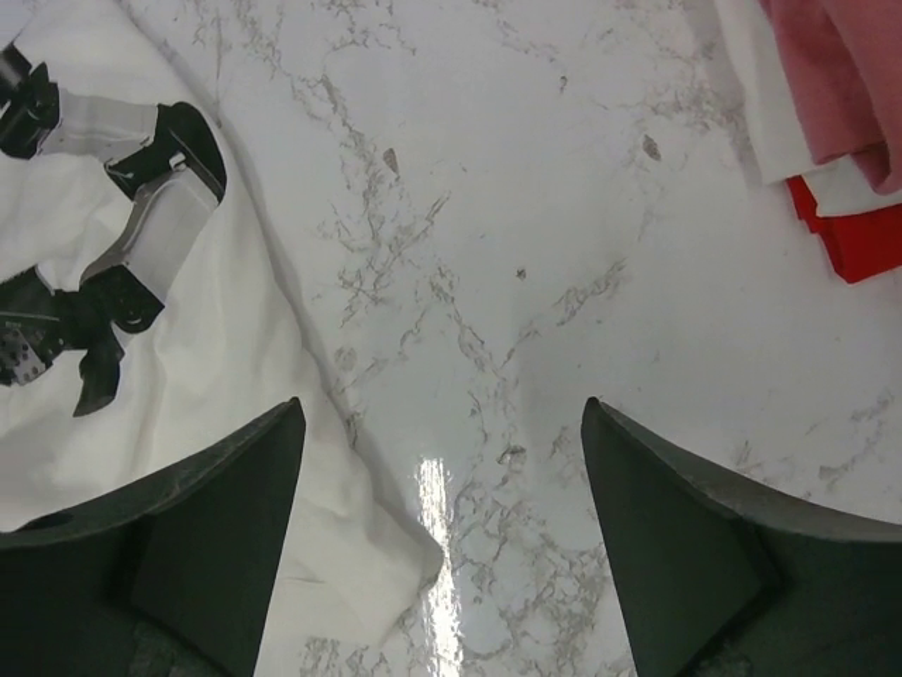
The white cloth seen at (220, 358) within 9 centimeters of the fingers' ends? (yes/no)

no

